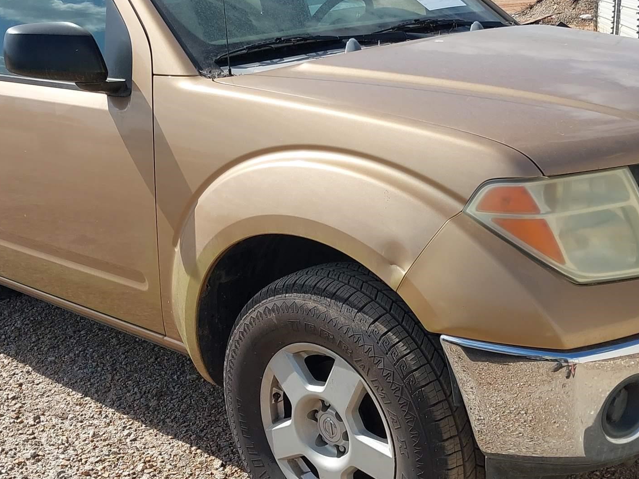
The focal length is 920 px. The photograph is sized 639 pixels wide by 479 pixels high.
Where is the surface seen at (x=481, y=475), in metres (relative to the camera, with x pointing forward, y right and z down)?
(2.26, 0.39, 0.57)

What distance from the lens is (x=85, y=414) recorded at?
12.0 feet

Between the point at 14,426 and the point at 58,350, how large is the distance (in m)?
0.72

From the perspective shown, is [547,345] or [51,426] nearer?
[547,345]

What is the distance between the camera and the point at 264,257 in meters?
2.83

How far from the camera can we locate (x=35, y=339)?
174 inches

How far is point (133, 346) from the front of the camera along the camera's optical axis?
4226mm

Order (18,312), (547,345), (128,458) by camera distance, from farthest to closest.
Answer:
1. (18,312)
2. (128,458)
3. (547,345)

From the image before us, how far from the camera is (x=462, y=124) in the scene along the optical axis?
2.18 m

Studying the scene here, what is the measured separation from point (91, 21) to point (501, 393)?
188 cm

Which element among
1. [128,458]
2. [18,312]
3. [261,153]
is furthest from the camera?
[18,312]

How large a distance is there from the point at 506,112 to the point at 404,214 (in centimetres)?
36

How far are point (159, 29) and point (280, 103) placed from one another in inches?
23.6

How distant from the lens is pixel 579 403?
2048 mm

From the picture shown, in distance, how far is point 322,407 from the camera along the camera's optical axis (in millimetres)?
2566

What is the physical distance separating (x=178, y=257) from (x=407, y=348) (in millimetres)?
897

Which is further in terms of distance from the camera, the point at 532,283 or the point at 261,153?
the point at 261,153

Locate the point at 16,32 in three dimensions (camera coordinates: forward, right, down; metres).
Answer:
(2.71, -0.90, -0.61)

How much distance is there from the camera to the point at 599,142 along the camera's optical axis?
211 cm

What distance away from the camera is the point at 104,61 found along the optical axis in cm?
291

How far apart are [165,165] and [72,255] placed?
2.21 ft

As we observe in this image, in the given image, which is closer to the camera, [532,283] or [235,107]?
[532,283]

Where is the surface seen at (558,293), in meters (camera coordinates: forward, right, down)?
(2.02, 0.52, 0.12)
